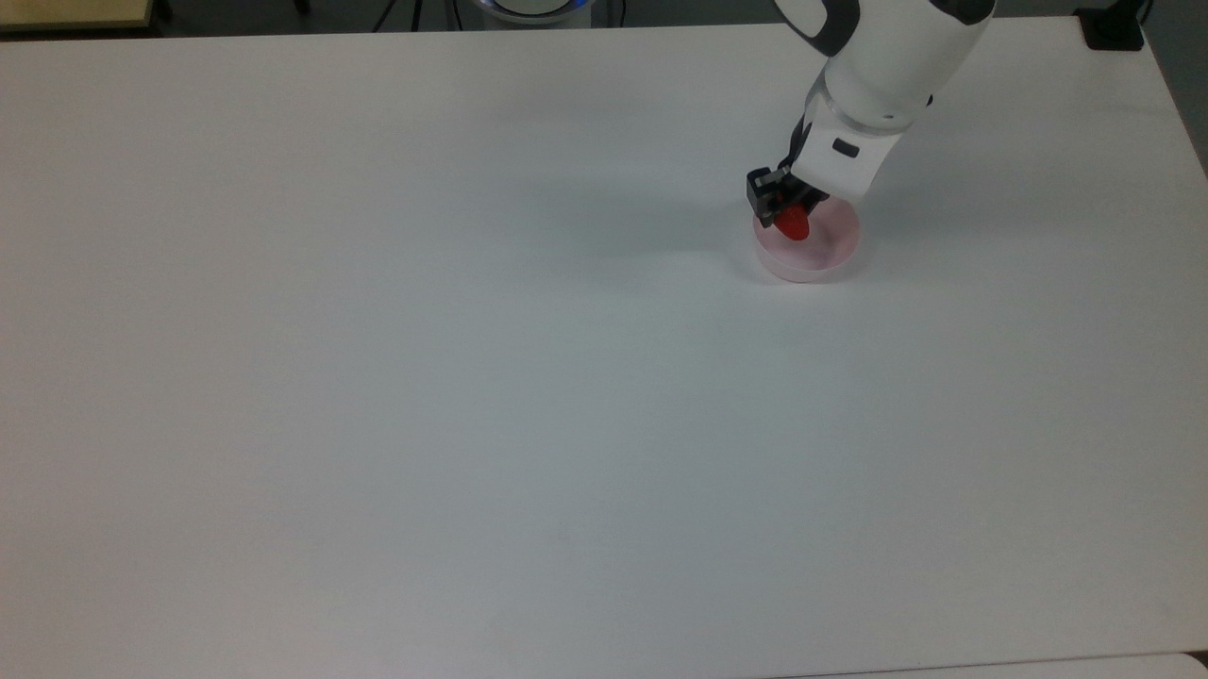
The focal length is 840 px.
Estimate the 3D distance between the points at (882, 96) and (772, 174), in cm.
16.4
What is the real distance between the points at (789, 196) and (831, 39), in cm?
20.7
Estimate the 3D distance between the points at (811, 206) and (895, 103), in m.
0.236
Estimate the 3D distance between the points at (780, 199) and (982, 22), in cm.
28.2
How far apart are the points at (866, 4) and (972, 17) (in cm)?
7.3
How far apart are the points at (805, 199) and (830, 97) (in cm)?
21.8
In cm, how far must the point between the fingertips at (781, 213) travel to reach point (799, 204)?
2.2
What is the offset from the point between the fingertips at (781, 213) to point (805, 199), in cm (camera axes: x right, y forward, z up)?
2.2, -1.3, 1.3
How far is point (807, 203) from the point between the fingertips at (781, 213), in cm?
2.9
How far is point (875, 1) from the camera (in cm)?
59.9
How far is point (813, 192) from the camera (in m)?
0.878
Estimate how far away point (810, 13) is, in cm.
63.8
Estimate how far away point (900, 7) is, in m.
0.582
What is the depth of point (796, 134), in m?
0.763
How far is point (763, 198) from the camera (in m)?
0.812
